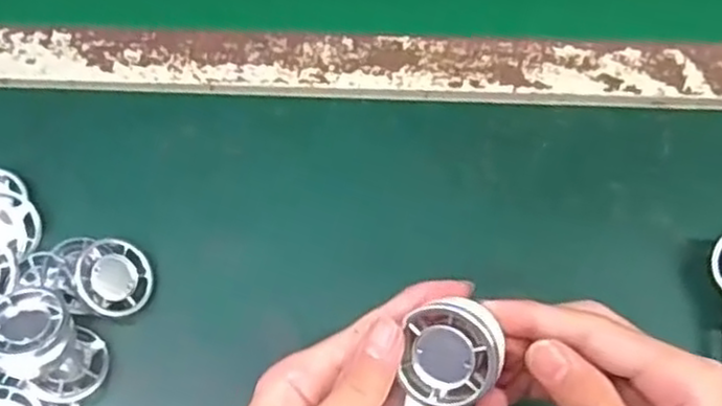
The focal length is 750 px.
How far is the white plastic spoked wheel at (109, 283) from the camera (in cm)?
37.6
